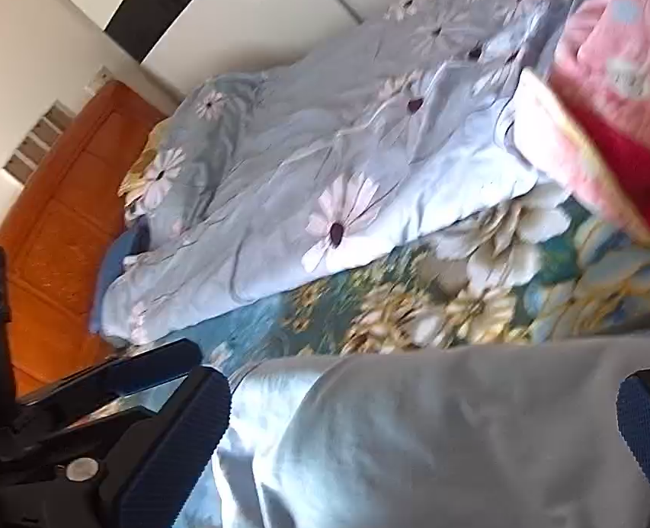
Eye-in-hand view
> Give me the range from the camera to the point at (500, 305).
20.2 inches
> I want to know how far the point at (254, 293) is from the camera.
38.0 inches
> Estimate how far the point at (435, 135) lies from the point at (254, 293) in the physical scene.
19.6 inches
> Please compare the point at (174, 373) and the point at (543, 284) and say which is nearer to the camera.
the point at (174, 373)
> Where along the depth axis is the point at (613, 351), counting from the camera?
6.3 inches
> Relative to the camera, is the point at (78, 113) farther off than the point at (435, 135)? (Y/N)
Y
